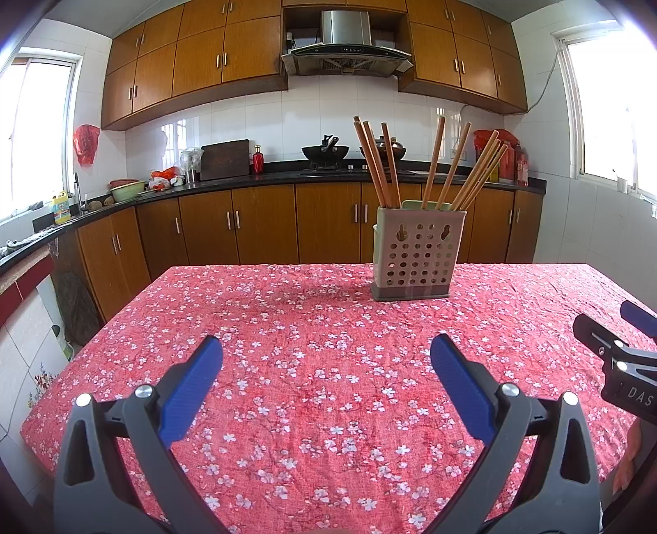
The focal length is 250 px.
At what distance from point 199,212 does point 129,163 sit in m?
1.332

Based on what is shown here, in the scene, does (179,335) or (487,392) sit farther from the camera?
(179,335)

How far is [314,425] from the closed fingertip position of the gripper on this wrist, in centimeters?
11.9

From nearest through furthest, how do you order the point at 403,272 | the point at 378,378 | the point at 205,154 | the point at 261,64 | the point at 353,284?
the point at 378,378
the point at 403,272
the point at 353,284
the point at 261,64
the point at 205,154

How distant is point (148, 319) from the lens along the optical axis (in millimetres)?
323

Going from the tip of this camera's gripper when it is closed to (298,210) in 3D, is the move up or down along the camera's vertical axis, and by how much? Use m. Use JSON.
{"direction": "up", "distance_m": 0.378}

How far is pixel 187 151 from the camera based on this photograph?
1.655 m

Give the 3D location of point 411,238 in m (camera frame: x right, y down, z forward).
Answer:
(0.118, -0.042, 0.342)

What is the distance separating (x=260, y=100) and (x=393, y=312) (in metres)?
2.014

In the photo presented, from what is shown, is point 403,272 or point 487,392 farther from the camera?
point 403,272

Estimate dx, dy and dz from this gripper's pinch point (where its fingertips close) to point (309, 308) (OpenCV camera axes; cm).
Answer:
(-2.6, 2.4, 24.0)

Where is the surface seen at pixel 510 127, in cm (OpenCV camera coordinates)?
(174.3, -134.7, 164.6)

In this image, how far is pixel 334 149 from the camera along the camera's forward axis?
4.772 feet

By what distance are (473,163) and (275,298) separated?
228.7 centimetres

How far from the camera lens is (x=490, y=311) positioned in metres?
0.338

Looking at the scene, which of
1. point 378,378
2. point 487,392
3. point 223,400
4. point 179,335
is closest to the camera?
point 487,392

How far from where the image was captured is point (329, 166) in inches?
62.65

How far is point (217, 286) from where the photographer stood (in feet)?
1.421

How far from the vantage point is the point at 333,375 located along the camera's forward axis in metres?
0.248

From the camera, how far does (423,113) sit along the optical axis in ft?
5.659

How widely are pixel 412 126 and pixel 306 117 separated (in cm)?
86.3

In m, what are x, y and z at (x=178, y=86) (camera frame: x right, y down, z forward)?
(-1.076, -1.317, 1.222)

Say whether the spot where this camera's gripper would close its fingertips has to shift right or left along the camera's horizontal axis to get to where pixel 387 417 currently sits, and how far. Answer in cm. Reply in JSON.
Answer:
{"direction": "right", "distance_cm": 5.3}

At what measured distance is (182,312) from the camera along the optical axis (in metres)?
0.349

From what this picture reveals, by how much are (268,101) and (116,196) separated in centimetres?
150.5

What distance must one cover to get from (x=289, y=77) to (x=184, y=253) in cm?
157.3
